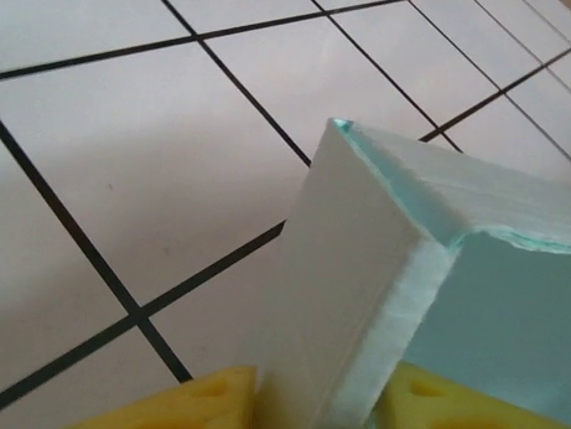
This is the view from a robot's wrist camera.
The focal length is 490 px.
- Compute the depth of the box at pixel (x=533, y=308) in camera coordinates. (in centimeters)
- 14.8 cm.
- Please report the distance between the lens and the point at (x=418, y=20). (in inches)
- 13.7 in.
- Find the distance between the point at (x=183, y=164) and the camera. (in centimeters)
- 18.7 cm.
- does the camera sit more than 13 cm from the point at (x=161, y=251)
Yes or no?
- Yes.
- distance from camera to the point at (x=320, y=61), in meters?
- 0.264 m.
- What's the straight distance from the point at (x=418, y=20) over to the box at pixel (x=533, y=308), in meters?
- 0.262 m.
